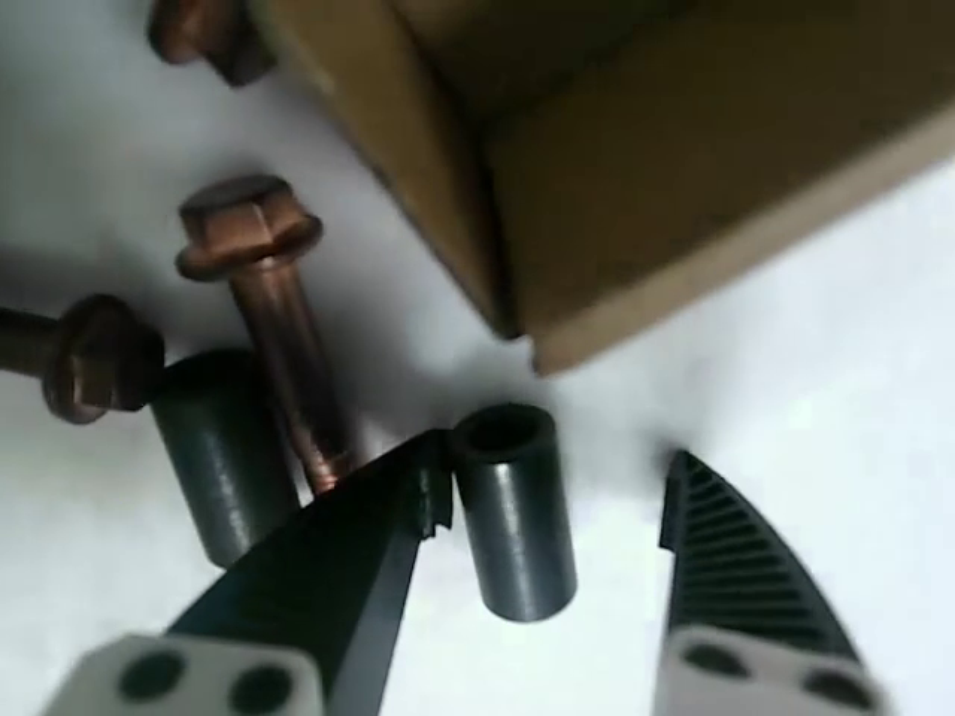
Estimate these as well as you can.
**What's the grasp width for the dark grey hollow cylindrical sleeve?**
2.0 centimetres.

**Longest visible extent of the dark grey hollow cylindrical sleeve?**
4.3 centimetres.

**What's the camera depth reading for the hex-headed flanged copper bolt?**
11.0 centimetres.

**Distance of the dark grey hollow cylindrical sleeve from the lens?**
12.4 centimetres.

